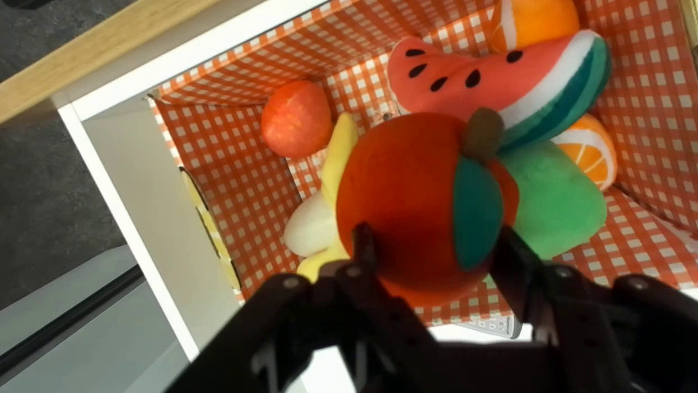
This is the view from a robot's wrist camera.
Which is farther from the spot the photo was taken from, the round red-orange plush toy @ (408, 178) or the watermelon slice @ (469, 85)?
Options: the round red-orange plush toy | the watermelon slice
the watermelon slice
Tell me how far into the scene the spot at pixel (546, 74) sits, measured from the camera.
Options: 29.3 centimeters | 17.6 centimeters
17.6 centimeters
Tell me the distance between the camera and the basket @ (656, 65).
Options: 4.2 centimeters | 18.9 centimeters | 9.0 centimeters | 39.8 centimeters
18.9 centimeters
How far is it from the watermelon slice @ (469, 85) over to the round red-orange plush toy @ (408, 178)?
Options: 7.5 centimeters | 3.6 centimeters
7.5 centimeters
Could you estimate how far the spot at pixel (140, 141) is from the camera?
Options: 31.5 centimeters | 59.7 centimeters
31.5 centimeters
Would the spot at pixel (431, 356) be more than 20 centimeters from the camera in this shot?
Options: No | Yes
No
